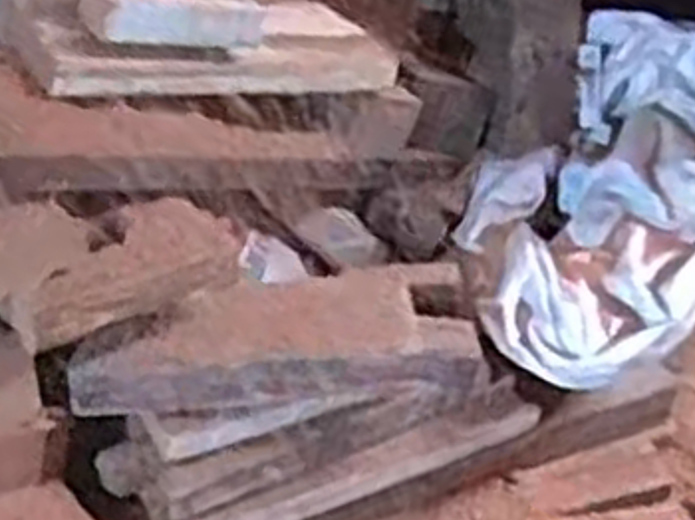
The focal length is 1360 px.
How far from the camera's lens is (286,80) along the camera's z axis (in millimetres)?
1256

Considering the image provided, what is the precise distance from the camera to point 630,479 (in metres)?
1.48

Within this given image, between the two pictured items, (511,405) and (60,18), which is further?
(511,405)

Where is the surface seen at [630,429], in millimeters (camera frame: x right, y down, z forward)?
(297, 177, 1485)

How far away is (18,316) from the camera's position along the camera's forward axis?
109.5 centimetres

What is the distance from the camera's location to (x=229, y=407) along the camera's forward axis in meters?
1.21

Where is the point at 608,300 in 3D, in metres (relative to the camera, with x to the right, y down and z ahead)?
(0.246, 0.037, 1.319)

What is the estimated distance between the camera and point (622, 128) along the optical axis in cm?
143.2

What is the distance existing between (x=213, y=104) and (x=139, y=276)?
18.9 cm

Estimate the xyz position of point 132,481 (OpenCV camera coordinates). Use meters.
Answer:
(-0.194, 0.199, 1.232)

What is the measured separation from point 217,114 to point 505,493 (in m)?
0.50

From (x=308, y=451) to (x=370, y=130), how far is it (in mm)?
322

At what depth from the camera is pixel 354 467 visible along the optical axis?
131.4cm

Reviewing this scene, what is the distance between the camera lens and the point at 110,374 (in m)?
1.17

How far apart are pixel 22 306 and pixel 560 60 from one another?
659mm

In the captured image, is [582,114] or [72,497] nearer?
[72,497]

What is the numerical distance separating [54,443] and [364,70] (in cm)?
45.1

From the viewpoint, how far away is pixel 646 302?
1321mm

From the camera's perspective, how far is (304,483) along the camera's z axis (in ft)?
4.24

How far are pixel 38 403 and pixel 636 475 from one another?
0.67 meters
